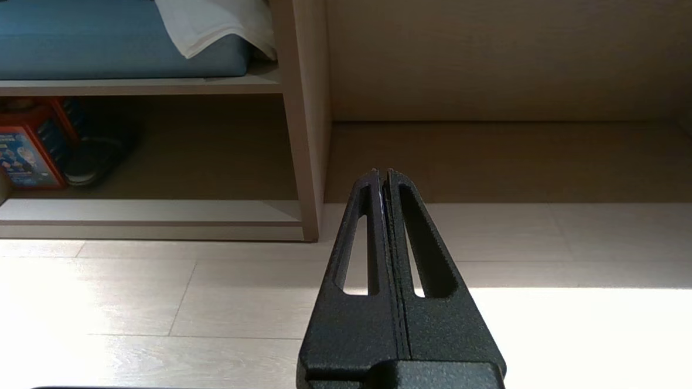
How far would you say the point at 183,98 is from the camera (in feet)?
4.210

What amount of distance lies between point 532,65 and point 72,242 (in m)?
1.362

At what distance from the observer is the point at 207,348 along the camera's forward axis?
76.7 centimetres

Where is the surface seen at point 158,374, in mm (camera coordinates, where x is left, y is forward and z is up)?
(362, 733, -349)

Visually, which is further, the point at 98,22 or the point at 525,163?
the point at 525,163

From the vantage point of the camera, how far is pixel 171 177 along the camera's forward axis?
3.366 feet

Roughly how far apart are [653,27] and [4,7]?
1.515 meters

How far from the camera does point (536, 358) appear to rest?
0.730 m

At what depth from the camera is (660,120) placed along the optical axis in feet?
4.072

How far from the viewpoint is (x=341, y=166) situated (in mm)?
1139

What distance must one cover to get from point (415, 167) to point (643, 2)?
73.8 cm

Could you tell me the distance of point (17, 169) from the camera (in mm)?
956

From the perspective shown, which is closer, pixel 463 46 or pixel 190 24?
pixel 190 24

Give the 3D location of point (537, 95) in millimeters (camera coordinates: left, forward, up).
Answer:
(-607, 1204, 314)

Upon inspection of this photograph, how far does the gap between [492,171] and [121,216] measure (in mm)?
993

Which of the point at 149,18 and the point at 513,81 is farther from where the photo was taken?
the point at 513,81

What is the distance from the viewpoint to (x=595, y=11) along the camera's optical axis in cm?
102.5

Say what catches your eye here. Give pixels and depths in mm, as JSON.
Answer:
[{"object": "shoe shelf", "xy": [148, 212], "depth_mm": 934}, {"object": "flat dark shoe", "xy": [92, 158], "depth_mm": 991}]
